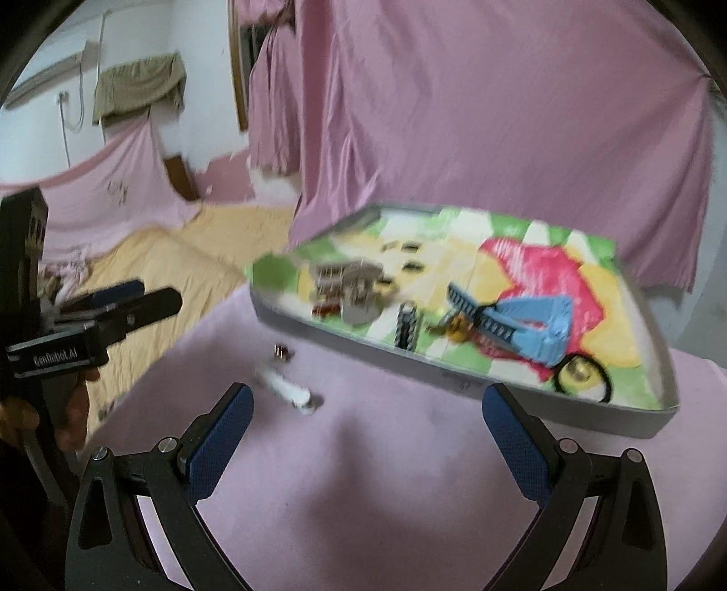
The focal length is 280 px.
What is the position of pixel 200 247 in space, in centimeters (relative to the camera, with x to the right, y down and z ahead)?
(-87.7, -31.1, 127.5)

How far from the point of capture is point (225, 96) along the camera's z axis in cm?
127.5

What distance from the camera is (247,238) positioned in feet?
4.142

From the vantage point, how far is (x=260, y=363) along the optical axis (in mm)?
203

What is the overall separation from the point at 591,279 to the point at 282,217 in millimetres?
1421

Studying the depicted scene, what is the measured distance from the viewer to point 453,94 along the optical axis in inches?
26.02

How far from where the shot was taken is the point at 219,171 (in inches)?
67.70

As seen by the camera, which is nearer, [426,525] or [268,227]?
[426,525]

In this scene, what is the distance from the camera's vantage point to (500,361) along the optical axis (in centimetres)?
18.0

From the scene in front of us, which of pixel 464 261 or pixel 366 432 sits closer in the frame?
pixel 366 432

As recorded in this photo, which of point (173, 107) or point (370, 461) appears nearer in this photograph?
point (370, 461)

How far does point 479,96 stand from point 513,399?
0.925 metres

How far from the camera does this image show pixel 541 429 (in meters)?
0.070

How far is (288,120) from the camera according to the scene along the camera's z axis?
113.3cm

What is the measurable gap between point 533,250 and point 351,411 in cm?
27.5

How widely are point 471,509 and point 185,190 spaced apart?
2.688m

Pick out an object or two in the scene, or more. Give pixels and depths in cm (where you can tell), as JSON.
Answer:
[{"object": "small earring", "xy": [283, 351], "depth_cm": 20.5}, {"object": "blue watch", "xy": [532, 325]}, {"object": "yellow charm", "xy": [580, 373], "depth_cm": 15.9}, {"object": "grey tray", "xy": [455, 364]}, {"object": "white clip", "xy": [286, 387], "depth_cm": 17.8}]

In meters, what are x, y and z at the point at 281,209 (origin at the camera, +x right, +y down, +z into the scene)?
(-0.484, -0.561, 1.497)
